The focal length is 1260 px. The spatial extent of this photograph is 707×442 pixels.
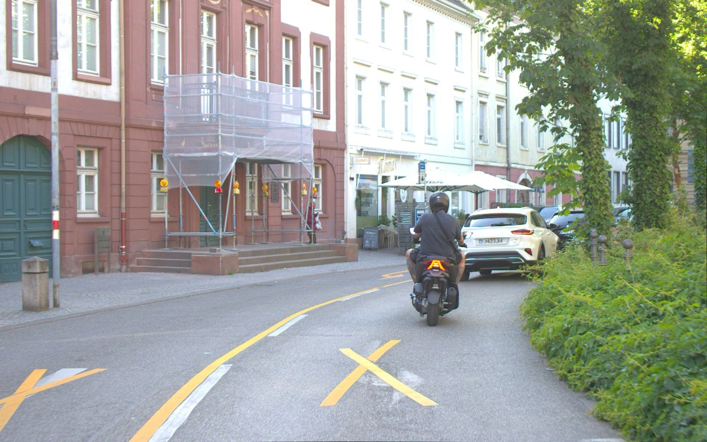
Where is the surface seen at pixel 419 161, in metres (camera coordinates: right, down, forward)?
(2.73, -2.19, 50.39)

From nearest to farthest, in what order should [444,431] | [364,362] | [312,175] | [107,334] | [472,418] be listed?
[444,431], [472,418], [364,362], [107,334], [312,175]

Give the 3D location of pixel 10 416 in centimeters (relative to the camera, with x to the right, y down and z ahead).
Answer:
(-252, 147, 932)

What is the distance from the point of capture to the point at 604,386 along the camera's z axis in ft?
31.4

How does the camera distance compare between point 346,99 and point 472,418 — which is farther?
point 346,99

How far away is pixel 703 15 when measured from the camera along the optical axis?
2506 centimetres

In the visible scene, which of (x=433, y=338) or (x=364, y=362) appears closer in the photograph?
(x=364, y=362)

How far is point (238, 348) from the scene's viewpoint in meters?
13.9

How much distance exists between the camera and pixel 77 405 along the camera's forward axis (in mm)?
9846

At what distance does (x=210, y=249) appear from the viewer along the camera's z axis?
33655mm

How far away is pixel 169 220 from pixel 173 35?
4.88m

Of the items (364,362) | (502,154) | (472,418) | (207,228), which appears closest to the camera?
(472,418)

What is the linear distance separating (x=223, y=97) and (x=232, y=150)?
1352 mm

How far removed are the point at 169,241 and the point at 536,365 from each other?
21.6 meters

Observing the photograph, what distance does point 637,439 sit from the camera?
770 cm

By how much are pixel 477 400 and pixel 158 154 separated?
23.1 meters

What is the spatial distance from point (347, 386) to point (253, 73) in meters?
27.0

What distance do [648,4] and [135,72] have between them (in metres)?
12.7

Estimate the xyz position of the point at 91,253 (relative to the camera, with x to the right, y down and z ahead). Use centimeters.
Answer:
(-610, 87, 2962)

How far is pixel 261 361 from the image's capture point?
12.5 meters

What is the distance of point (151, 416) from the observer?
9.14 m

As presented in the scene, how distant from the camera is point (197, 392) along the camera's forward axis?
10385 mm

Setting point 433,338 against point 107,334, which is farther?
point 107,334
